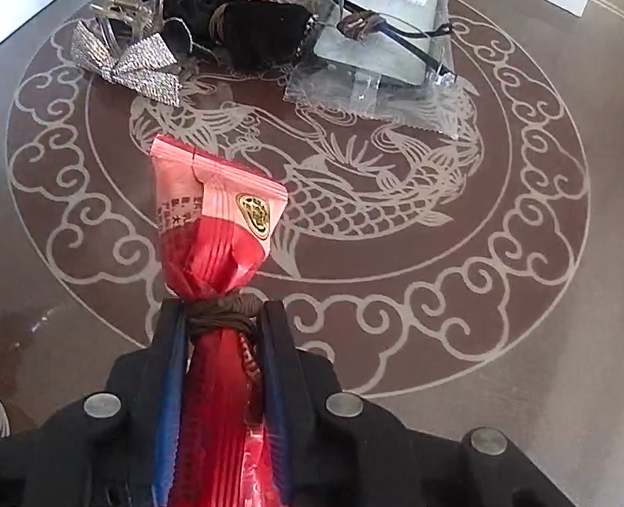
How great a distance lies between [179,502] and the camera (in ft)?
0.298

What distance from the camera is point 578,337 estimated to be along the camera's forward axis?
8.21 inches

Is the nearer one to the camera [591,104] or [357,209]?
[357,209]

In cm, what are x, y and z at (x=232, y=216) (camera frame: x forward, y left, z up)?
(11.7, 2.0, 0.9)

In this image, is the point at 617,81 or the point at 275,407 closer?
the point at 275,407

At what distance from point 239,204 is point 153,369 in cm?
5.1

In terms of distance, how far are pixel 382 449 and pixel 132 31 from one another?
25.2 centimetres

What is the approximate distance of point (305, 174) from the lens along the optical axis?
0.776 feet

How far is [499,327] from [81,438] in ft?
0.618

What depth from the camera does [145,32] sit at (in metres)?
0.233

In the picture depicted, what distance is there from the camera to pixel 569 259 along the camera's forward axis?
22.7 cm

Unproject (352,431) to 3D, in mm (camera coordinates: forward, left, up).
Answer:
(77, -8, -30)

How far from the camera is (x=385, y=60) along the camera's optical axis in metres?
0.264

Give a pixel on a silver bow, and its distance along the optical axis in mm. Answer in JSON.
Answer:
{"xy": [134, 62], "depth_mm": 238}

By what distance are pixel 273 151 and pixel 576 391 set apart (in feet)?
0.648

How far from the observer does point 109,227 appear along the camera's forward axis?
21.3cm

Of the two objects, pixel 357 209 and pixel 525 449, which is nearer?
pixel 525 449

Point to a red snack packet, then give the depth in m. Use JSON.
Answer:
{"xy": [218, 228], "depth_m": 0.114}

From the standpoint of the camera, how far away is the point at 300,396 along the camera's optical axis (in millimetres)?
87
